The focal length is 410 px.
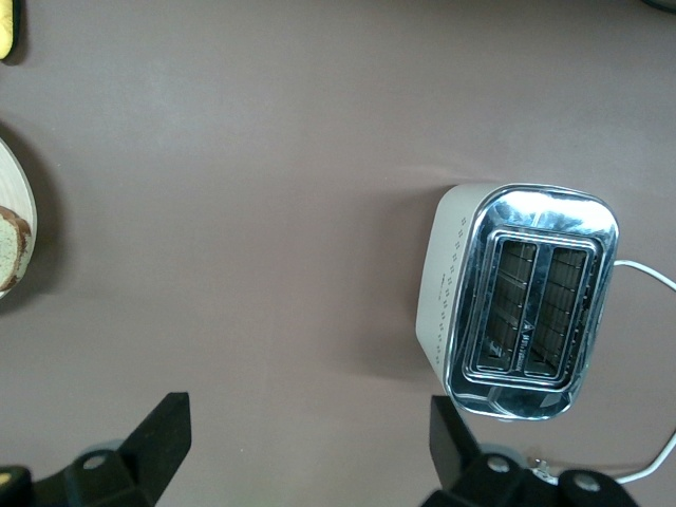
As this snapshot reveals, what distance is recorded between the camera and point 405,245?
583 millimetres

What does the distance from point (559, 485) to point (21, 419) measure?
77.3 cm

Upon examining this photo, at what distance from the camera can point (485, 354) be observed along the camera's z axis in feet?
1.428

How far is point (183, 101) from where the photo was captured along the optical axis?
1.783ft

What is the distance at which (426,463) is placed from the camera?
0.644 metres

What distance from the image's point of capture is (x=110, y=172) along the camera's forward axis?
0.558 meters

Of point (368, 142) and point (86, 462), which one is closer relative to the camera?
point (86, 462)

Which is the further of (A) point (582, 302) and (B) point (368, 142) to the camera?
(B) point (368, 142)

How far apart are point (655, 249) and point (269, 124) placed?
0.583 meters

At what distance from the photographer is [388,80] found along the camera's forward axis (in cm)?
54.4

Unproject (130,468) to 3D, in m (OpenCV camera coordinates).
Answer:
(-0.058, 0.059, 0.111)

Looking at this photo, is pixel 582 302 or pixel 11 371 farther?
pixel 11 371

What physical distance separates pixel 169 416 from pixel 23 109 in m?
0.603

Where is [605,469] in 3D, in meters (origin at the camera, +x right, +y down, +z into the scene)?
(0.427, 0.346, 0.653)

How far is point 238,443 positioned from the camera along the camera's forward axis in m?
0.631

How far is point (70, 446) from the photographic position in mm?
626

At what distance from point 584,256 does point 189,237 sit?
48.8 cm

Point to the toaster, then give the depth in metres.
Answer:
[523, 302], 0.419 metres
